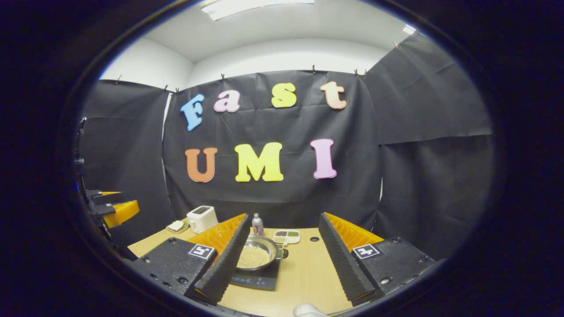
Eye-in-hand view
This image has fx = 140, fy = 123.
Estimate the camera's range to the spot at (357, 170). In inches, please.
33.5
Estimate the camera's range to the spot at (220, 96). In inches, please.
36.6
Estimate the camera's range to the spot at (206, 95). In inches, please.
36.7
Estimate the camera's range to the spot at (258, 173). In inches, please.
35.0
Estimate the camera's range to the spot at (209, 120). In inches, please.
36.3
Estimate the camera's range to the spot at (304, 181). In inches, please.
34.2
